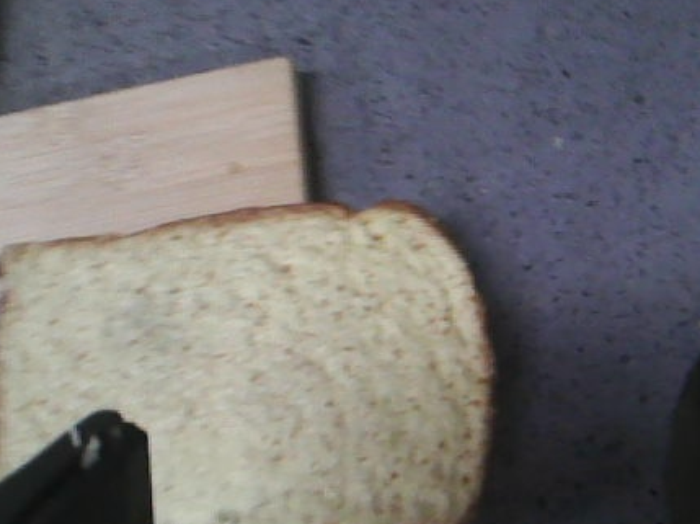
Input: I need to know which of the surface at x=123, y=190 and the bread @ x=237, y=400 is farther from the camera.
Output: The surface at x=123, y=190
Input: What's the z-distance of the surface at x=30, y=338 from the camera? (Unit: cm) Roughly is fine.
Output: ~25 cm
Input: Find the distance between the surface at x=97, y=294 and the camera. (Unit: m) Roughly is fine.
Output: ~0.25 m
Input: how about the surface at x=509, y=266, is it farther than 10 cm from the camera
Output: Yes
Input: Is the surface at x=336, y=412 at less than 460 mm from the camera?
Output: Yes
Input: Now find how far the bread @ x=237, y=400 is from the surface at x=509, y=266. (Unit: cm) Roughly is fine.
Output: ~10 cm
